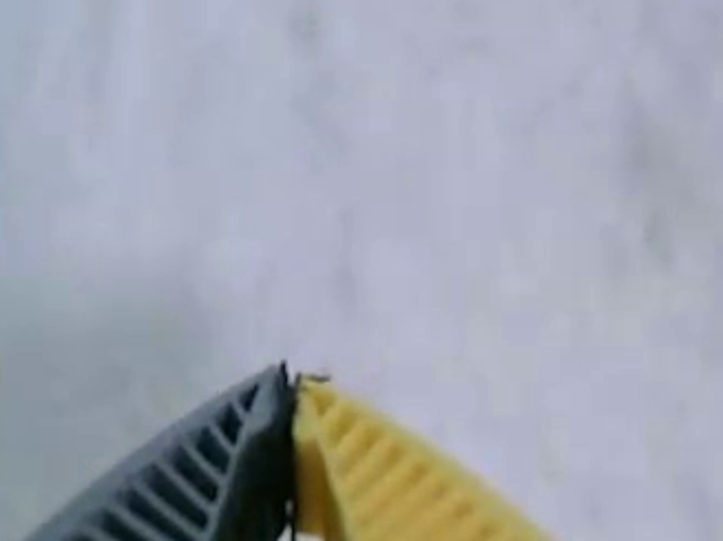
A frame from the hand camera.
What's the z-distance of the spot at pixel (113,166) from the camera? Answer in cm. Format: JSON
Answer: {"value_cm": 19.6}
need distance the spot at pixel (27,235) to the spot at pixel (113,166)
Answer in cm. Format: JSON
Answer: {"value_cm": 2.1}
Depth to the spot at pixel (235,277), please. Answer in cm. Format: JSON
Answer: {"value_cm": 18.7}
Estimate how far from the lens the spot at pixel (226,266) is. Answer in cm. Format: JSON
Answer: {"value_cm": 18.8}
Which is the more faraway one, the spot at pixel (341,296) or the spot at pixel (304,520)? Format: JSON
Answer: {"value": "spot at pixel (341,296)"}
